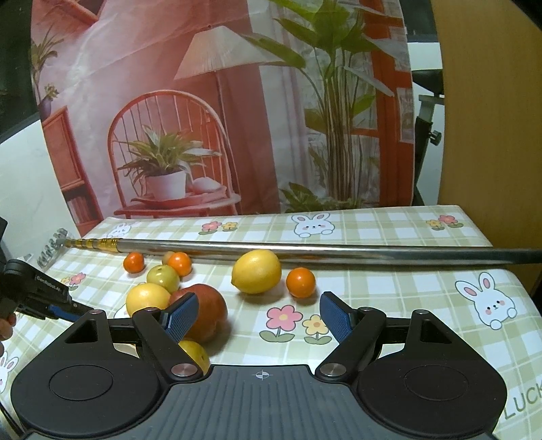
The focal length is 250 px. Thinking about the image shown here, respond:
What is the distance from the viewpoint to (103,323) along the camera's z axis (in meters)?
0.074

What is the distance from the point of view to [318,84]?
20.83 inches

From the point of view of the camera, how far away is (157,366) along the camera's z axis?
6.1cm

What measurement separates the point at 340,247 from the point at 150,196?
2.144 feet

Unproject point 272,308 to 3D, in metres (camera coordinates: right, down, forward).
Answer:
(0.015, 0.087, 0.301)

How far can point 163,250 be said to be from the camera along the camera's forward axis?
0.427 m

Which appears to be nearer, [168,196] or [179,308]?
[179,308]

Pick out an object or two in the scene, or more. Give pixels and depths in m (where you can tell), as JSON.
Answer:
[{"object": "small orange", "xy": [300, 282], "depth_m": 0.293}, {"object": "yellow fruit", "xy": [194, 355]}, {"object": "lemon", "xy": [256, 271], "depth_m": 0.301}, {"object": "apple", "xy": [206, 313], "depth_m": 0.250}]

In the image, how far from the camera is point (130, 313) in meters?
0.272

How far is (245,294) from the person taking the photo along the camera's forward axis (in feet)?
1.081

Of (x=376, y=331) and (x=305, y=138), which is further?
(x=305, y=138)

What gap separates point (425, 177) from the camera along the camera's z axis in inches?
31.95

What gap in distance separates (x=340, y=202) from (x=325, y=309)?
0.612 meters

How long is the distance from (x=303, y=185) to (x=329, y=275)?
0.403 metres

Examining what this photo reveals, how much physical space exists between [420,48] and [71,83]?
1.317 metres

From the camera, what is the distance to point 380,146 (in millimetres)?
580

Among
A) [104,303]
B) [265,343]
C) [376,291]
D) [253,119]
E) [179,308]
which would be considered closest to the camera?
[179,308]

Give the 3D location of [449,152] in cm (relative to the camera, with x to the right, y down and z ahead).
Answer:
(40.2, -18.0, 40.6)
